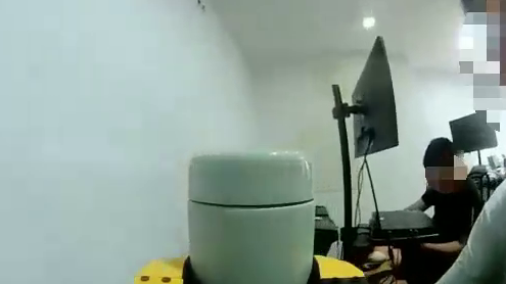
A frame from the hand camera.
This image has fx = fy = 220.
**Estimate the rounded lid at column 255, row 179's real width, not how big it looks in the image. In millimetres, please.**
18 mm.

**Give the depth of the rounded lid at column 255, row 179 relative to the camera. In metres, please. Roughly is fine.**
0.07 m.

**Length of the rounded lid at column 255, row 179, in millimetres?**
48 mm.

